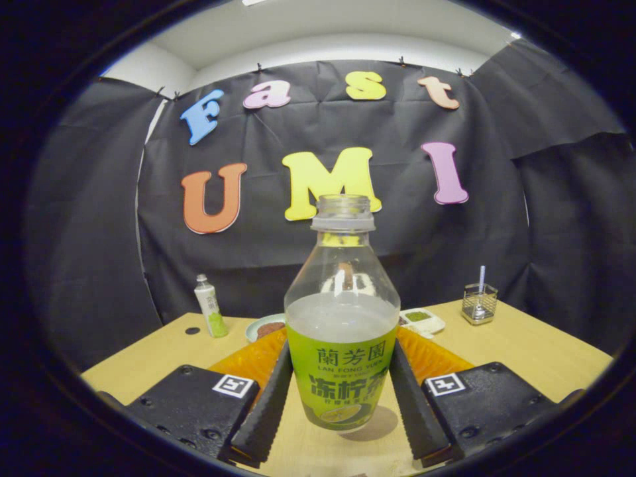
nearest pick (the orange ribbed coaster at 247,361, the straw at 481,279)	The orange ribbed coaster.
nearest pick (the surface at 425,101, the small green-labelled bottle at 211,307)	The small green-labelled bottle at 211,307.
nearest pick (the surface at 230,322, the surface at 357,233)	The surface at 357,233.
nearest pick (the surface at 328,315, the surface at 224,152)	The surface at 328,315.
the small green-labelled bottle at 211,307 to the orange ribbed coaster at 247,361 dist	52 centimetres.
